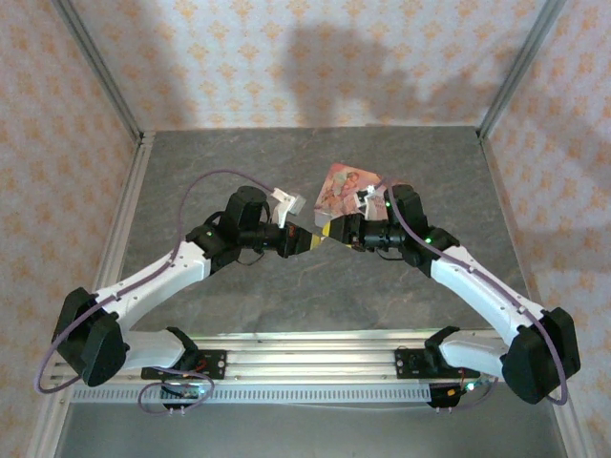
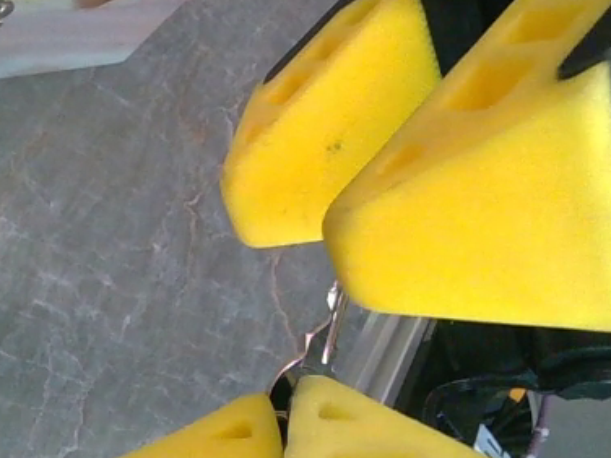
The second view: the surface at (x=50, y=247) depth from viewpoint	0.297 meters.
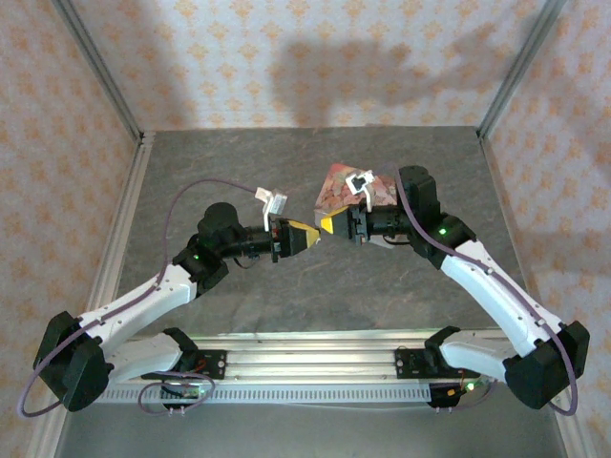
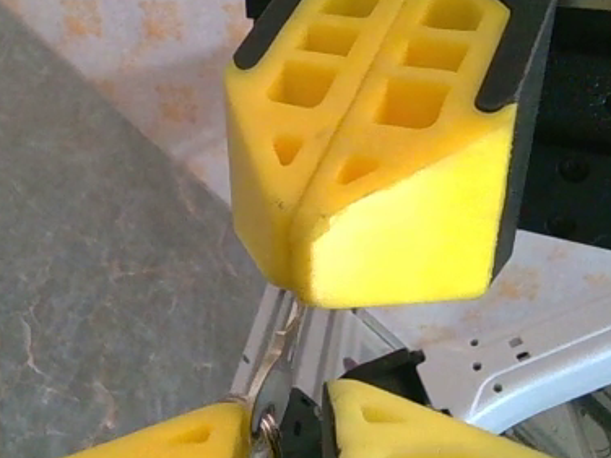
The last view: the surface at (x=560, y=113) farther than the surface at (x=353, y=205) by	0.055 meters.
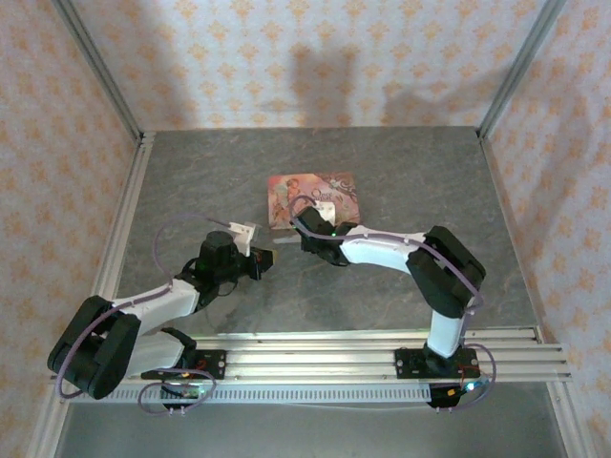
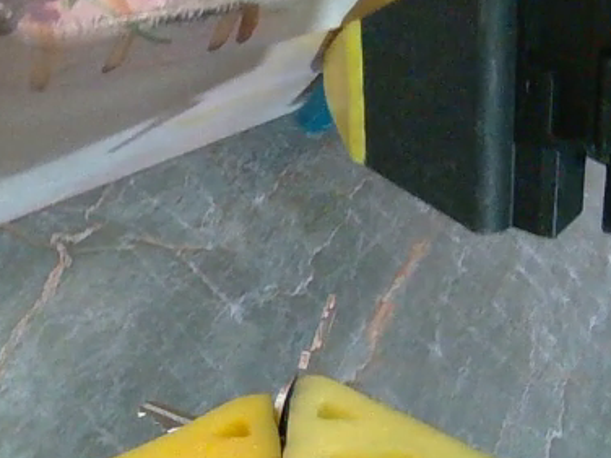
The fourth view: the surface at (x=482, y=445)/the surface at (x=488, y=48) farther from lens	The surface at (x=488, y=48).
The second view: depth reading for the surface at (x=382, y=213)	0.081 meters.
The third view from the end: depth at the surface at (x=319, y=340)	0.678 meters.
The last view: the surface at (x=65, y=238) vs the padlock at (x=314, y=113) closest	The surface at (x=65, y=238).
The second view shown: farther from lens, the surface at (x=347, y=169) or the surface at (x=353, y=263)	The surface at (x=347, y=169).
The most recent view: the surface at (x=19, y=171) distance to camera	0.135 meters.
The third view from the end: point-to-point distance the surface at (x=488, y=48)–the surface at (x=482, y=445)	0.062 meters.
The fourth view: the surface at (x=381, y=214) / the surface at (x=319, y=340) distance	0.598 meters.
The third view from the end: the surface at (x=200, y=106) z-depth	0.713 meters.
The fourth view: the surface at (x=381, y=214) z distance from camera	0.091 meters.
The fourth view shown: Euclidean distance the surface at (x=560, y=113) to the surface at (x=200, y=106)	0.607 meters.
